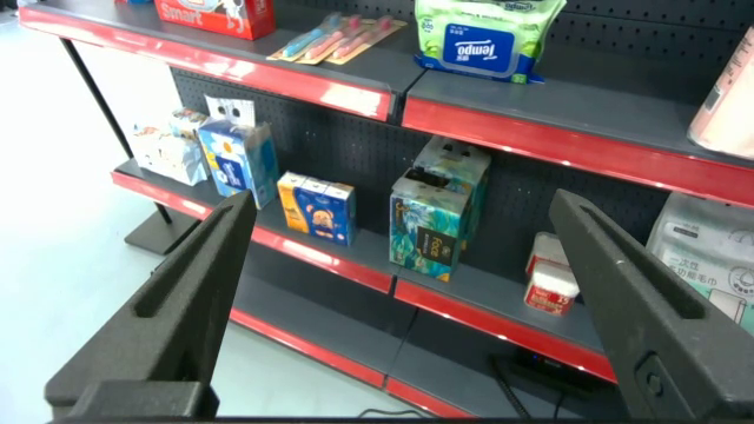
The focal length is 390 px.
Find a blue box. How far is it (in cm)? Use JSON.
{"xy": [236, 159], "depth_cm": 84.5}
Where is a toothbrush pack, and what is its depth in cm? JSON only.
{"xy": [336, 38], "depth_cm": 63.7}
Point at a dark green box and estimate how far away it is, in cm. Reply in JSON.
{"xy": [436, 218], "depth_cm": 68.3}
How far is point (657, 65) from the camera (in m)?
0.596
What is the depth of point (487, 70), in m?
0.546
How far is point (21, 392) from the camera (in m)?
1.125
